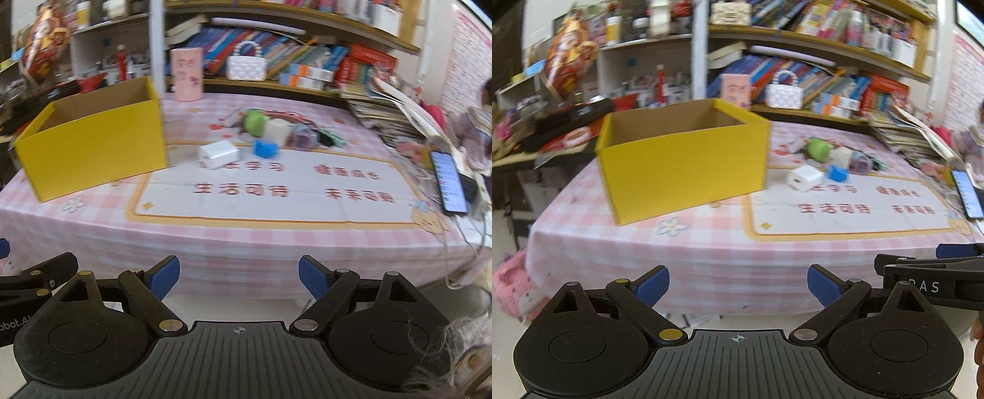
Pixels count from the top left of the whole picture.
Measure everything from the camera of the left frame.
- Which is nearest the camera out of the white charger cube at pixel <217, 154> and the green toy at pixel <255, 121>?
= white charger cube
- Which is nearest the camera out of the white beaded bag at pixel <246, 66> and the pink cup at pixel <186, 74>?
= pink cup
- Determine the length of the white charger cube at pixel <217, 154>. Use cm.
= 6.9
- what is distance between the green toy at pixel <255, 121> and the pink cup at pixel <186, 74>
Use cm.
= 29.2
